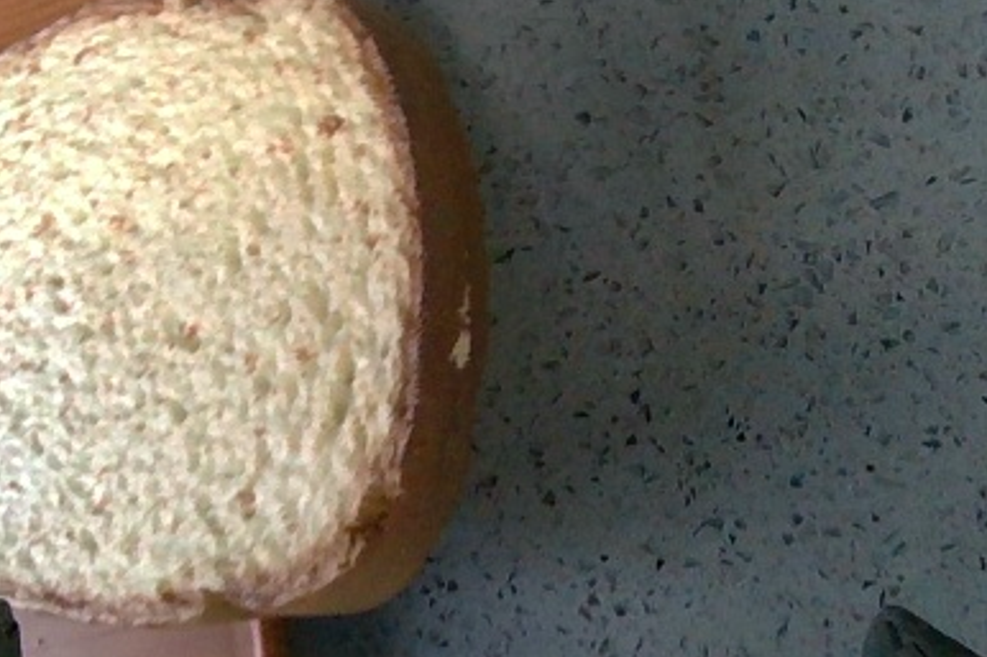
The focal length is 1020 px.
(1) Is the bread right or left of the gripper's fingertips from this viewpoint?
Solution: left
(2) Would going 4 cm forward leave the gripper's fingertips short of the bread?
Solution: yep
